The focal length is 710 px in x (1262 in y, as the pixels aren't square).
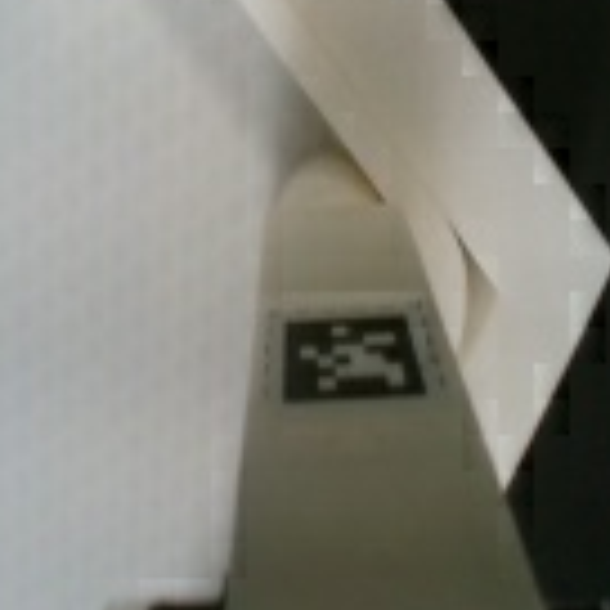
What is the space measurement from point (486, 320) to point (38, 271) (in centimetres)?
11.4

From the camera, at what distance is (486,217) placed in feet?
0.530

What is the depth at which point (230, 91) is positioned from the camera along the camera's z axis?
180 mm

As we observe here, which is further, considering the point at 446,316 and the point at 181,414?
the point at 181,414

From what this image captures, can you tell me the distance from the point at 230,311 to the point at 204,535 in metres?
0.038

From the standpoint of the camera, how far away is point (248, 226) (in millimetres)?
187

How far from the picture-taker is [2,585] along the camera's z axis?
0.201 meters

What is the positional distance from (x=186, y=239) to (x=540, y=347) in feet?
0.297

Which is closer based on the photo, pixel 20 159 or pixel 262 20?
pixel 262 20

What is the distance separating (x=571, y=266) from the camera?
0.164 m

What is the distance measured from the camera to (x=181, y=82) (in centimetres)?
18.0

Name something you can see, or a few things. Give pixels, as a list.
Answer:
- leg (379, 531)

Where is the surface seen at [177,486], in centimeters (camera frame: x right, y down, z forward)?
(-3.5, 2.8, 19.8)

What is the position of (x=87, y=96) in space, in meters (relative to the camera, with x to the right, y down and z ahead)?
(-0.055, -0.030, 0.179)

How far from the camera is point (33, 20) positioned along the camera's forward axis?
6.93 inches

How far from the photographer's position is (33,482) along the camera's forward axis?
0.196 meters

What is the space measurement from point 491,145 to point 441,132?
12mm

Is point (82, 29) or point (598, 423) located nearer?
point (82, 29)
